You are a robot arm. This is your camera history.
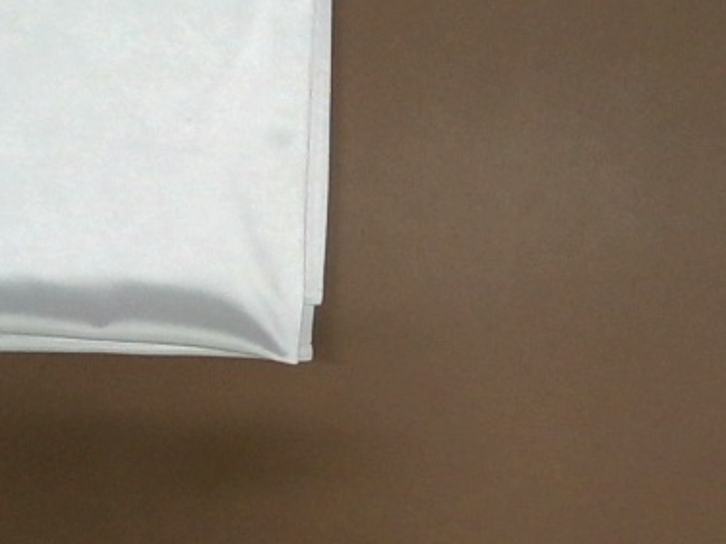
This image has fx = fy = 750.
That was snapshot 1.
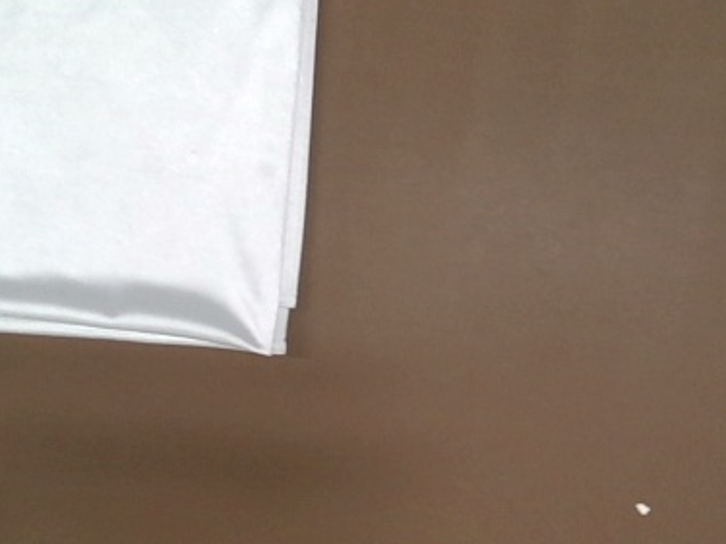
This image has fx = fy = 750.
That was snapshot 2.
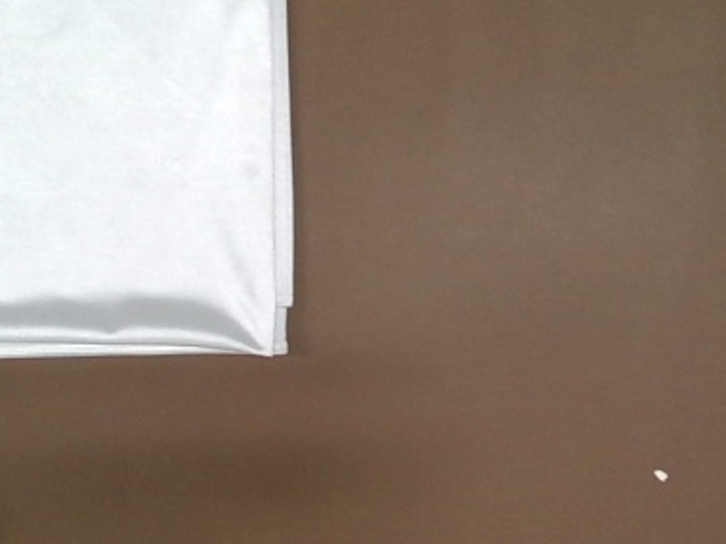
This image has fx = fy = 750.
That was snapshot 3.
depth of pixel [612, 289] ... 23.1 inches
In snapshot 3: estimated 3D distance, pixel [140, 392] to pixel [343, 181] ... 9.3 inches
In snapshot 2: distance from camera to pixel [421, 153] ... 23.7 inches
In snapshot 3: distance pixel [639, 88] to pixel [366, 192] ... 8.9 inches
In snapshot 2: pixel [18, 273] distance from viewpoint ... 23.9 inches
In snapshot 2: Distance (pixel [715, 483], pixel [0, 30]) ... 26.7 inches
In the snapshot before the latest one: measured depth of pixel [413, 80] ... 23.7 inches
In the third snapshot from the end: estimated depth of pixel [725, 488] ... 19.8 inches
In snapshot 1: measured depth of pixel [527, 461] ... 19.8 inches
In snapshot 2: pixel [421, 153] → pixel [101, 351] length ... 12.0 inches
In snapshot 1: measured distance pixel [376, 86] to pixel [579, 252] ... 6.8 inches
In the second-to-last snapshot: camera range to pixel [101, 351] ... 24.1 inches
